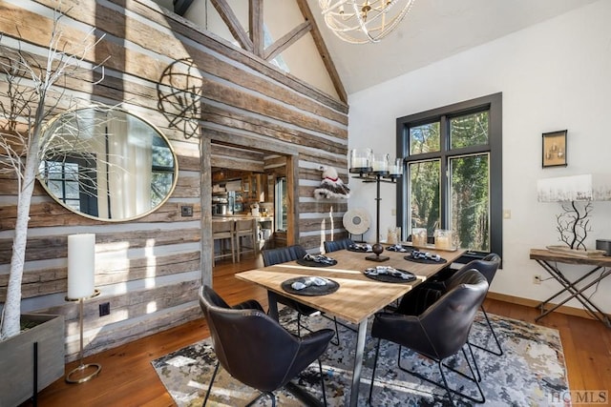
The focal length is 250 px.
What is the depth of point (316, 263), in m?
2.156
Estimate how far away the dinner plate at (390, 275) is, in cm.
169.1
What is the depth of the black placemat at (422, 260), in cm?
221.3
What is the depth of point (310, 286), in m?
1.533
